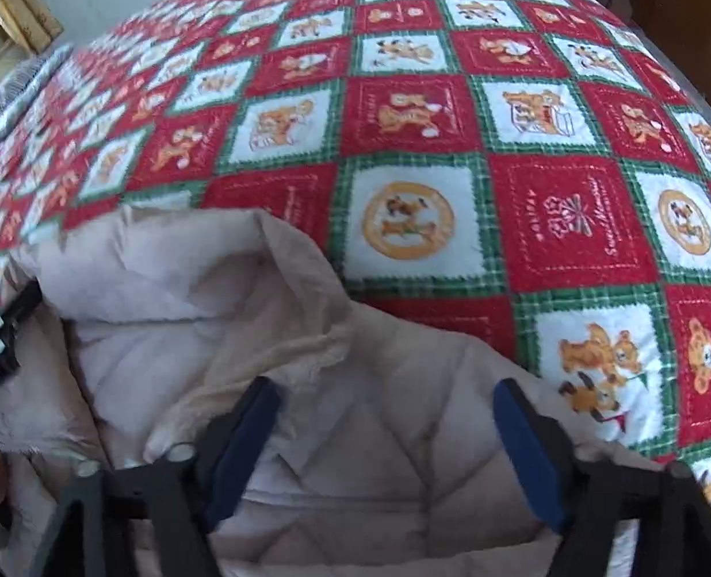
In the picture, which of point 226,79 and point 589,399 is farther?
point 226,79

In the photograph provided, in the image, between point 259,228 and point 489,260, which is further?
point 489,260

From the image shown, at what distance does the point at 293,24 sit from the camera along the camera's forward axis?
0.336 metres

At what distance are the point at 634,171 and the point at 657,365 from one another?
0.132 m

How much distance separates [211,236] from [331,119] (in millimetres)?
154

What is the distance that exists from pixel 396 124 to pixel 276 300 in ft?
0.502

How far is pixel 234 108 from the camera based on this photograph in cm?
26.9

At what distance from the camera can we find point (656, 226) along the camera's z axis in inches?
6.17

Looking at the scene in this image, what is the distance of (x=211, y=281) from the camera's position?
0.145 m

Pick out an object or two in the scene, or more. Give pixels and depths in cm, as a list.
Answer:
- bed [564, 220]: 17.2 cm

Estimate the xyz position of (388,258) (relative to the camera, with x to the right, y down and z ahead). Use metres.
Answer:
(0.017, -0.016, 0.184)

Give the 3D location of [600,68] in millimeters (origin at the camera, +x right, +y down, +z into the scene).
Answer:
(224, -208, 220)

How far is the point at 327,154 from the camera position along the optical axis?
22.2cm

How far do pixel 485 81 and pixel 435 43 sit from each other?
3.09 inches

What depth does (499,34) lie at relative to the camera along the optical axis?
257mm

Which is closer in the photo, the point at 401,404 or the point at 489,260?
the point at 401,404

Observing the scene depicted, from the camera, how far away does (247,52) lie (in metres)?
0.324

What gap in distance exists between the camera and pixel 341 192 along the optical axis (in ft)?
0.680
